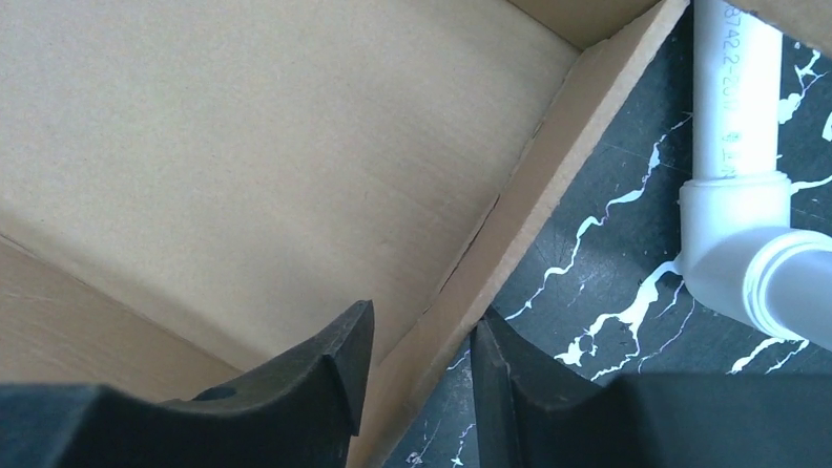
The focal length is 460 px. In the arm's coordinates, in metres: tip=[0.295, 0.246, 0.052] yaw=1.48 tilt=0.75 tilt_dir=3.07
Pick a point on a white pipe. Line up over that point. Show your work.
White pipe: at (771, 273)
Spot straight below the gripper: (423, 289)
Error right in the image ≈ 0.103 m
Error up in the image ≈ 0.014 m
Image right, in the arm's axes = (cos(yaw), sin(yaw)) = (cos(1.48), sin(1.48)) = (0.091, 0.996)
Image up, in the arm's axes = (-sin(yaw), cos(yaw)) = (-0.996, 0.091)
Move = error right · image right + error up · image up = 0.103 · (0.091, 0.996) + 0.014 · (-0.996, 0.091) = (-0.005, 0.104) m
Target = tip + move = (0.295, 0.246) + (-0.005, 0.104) = (0.290, 0.350) m
Length of the move = √((-0.005)² + 0.104²) = 0.104 m
Lined up already (within 0.02 m)? 0.104 ≥ 0.02, so no
